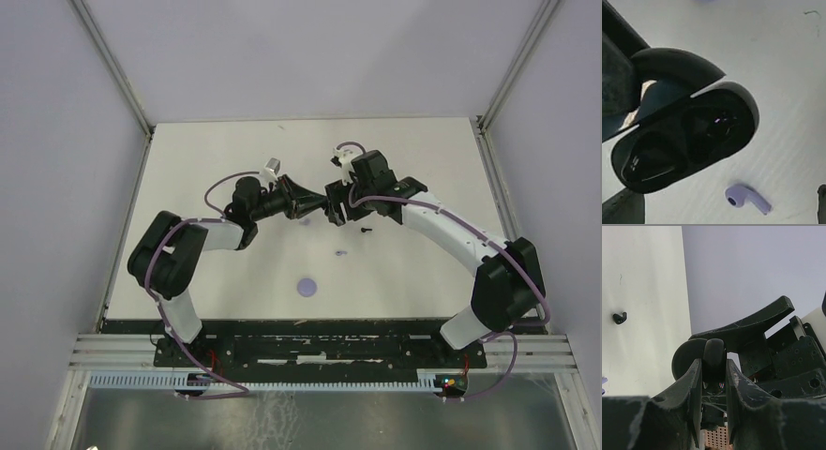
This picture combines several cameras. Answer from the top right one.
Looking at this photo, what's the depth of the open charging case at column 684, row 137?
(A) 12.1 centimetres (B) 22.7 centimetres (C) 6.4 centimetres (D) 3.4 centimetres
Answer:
(A) 12.1 centimetres
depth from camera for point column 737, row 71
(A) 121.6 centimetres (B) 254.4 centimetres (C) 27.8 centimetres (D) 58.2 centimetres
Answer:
(C) 27.8 centimetres
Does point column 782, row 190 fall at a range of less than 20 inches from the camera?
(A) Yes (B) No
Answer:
(A) Yes
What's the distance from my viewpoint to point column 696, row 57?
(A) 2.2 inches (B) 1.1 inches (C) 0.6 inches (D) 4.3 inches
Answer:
(D) 4.3 inches
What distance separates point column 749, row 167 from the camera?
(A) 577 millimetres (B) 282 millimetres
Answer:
(B) 282 millimetres
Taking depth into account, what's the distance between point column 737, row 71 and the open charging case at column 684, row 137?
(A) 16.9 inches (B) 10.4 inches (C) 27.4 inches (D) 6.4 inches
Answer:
(D) 6.4 inches
